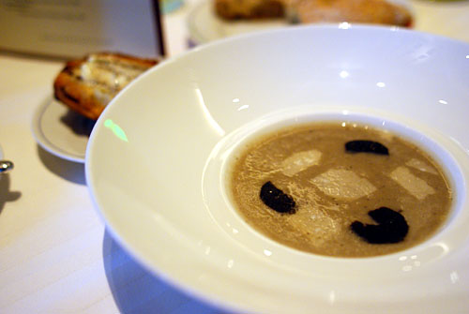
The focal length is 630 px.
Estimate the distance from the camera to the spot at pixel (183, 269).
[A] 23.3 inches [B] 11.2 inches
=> [B]
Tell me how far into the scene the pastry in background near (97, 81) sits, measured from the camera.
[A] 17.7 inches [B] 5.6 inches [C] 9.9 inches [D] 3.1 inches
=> [A]
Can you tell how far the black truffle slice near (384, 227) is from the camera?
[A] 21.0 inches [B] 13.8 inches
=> [B]
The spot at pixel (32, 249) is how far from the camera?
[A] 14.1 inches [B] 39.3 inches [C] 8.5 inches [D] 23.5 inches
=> [A]
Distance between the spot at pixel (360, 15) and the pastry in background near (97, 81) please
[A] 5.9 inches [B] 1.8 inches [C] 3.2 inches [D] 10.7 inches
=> [D]
